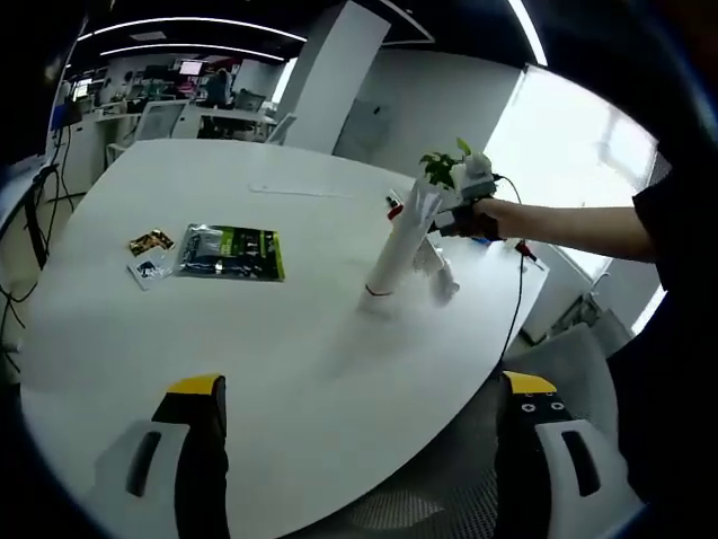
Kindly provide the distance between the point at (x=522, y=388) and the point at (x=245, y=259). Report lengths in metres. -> 0.3 meters
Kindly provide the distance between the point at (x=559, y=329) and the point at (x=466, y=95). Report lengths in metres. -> 2.9 meters
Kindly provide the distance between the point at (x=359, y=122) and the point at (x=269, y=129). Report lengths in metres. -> 1.7 meters
